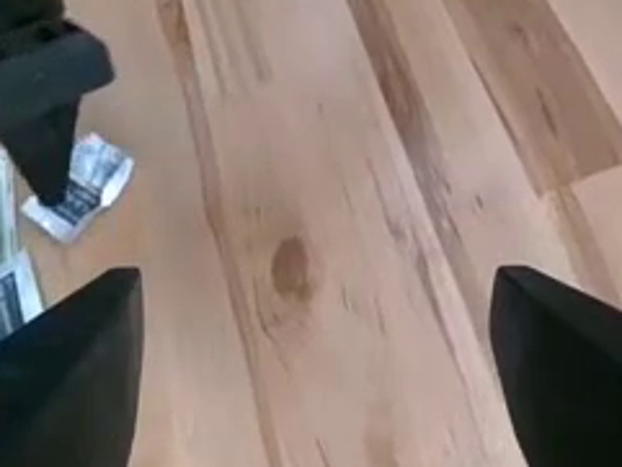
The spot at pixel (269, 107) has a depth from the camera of 419mm.
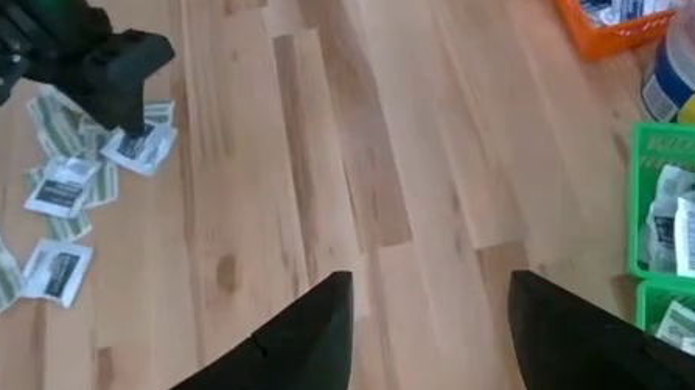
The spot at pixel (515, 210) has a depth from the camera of 389mm.
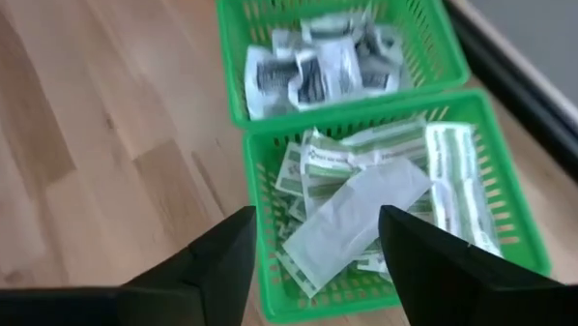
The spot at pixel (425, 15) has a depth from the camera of 221mm.
